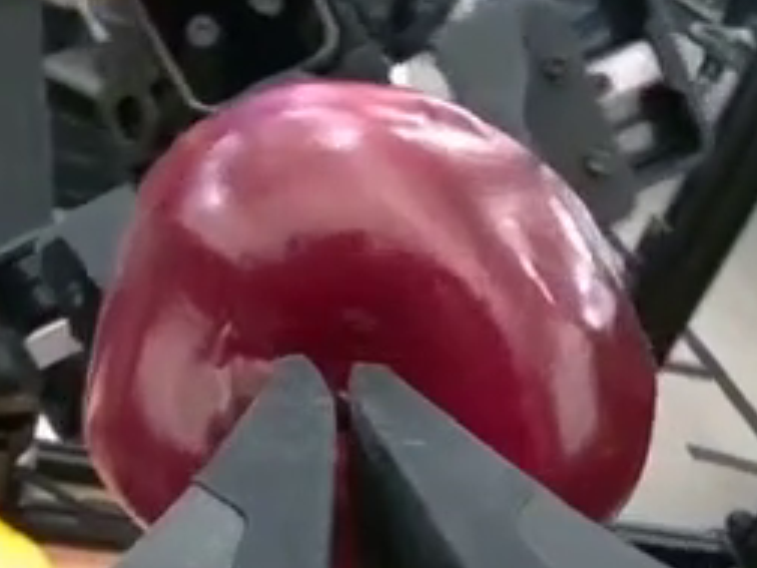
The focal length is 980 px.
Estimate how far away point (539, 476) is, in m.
0.11
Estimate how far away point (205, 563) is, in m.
0.06
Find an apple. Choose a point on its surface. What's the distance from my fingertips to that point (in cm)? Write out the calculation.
Where the fingertips would meet: pixel (329, 419), depth ≈ 11.0 cm
Apple: pixel (383, 305), depth ≈ 11.4 cm
Forward = object depth − fingertip depth = 11.4 − 11.0 = 0.4 cm
Right of the fingertips ≈ 0.7 cm
Down from the fingertips ≈ -1.3 cm
Total distance = √(forward² + right² + down²) = √(0.4² + 0.7² + (-1.3)²) = 1.5 cm
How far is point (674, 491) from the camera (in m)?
2.28
